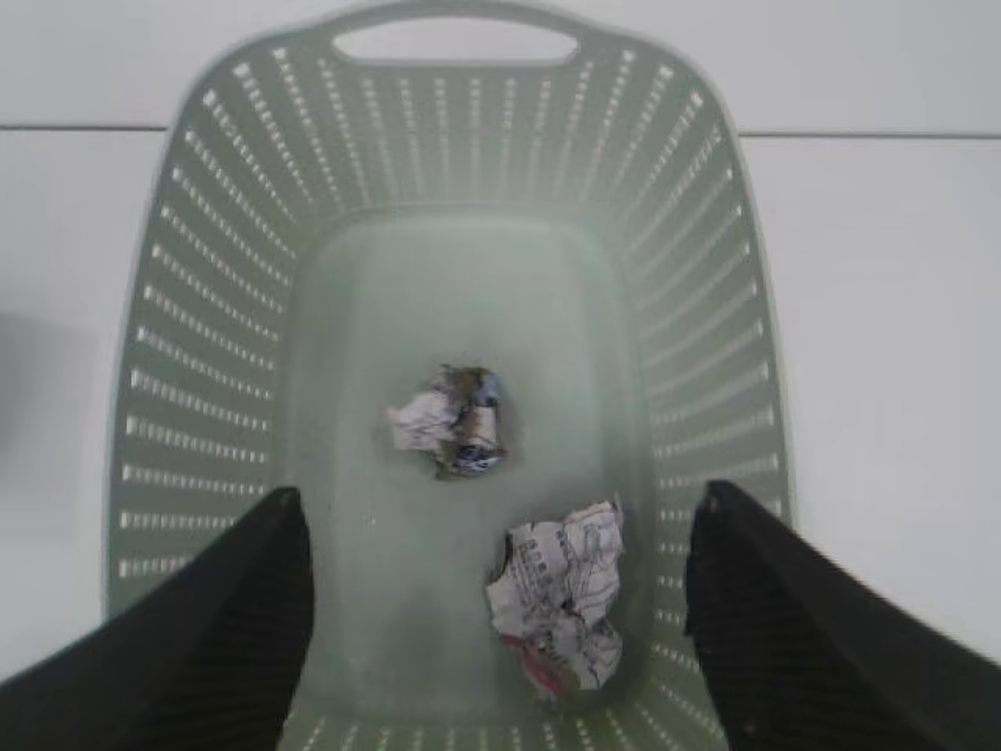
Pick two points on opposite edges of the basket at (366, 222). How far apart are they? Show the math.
Physical size ≈ 16.0 cm
Opposite edges: (121, 375), (776, 375)
Size in pixels = 776 − 121 = 655 px
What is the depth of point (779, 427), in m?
0.184
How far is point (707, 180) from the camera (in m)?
0.218
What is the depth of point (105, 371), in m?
0.271
